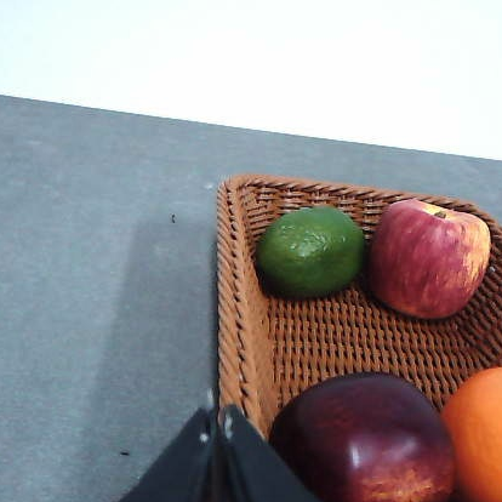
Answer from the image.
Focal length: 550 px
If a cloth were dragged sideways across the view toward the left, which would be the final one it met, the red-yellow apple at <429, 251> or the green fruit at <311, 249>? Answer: the green fruit
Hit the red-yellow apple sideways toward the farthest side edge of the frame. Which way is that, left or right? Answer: left
